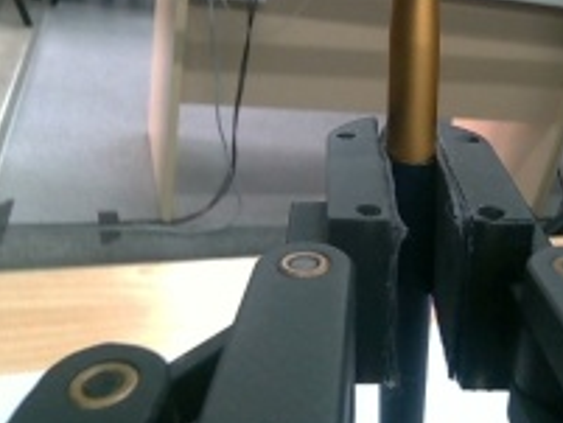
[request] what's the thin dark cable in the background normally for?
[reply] carrying power or data
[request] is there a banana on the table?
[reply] no, no banana
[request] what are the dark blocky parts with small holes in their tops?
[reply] They're the gripper's fingers.
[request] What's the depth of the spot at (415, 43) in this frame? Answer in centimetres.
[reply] 9.5 centimetres.
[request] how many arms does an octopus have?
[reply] An octopus has eight arms.
